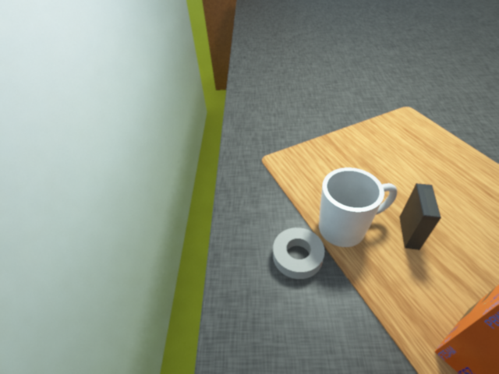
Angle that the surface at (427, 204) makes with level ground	0°
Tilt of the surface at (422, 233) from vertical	0°
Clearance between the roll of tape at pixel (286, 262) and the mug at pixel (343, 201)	12mm
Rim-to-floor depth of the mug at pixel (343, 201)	80mm
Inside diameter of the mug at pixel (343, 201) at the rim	63mm
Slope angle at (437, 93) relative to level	0°
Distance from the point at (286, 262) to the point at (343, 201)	127mm
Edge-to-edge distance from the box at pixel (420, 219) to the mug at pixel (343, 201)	18mm
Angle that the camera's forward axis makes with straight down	43°
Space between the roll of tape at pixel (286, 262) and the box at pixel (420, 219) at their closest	109mm
